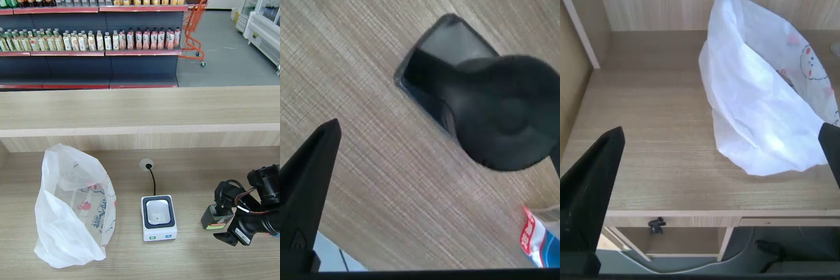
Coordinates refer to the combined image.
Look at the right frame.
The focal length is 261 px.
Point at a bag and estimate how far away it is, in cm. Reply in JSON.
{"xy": [767, 101], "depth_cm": 38.3}
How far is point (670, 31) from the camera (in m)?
0.640
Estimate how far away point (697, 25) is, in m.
0.629
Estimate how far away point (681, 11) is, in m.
0.599
